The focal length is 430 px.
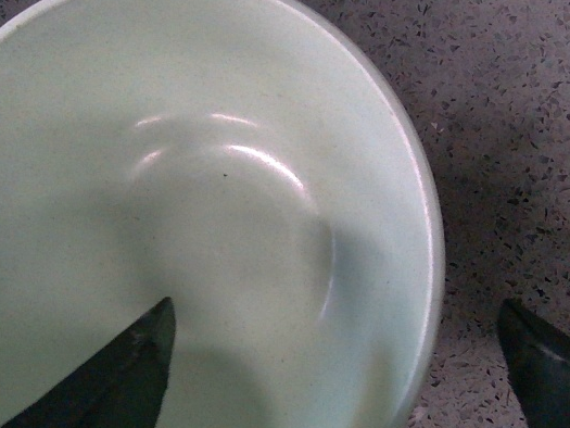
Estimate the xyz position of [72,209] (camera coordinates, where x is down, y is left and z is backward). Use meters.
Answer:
(-0.002, 0.070, -0.143)

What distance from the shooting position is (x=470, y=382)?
0.435 ft

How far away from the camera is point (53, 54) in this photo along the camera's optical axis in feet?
0.369

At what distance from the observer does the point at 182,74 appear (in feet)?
0.416

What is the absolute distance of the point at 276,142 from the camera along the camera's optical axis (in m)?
0.140

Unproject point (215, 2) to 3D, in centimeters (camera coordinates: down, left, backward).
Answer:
(-4.8, 1.6, -9.8)

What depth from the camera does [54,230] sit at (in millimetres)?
140

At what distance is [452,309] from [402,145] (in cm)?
7.4

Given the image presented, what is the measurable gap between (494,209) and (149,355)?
0.360 ft

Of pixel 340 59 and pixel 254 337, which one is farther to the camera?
pixel 254 337

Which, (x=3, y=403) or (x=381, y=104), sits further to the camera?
(x=3, y=403)

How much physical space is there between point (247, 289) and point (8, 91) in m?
0.090

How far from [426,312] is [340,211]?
0.055m

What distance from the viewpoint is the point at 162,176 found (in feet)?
0.499

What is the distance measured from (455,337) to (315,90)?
0.088m

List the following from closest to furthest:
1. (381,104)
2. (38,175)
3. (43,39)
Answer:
(381,104) → (43,39) → (38,175)

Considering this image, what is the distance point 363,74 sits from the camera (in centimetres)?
8.5

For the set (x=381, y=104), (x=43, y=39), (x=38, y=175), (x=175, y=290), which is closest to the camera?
(x=381, y=104)

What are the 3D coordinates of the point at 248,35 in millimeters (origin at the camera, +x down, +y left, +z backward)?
(-43, 9, -104)

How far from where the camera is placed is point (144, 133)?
0.471ft

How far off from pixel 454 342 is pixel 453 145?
63 mm

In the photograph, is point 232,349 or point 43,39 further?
point 232,349

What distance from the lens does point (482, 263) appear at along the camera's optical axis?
0.135m
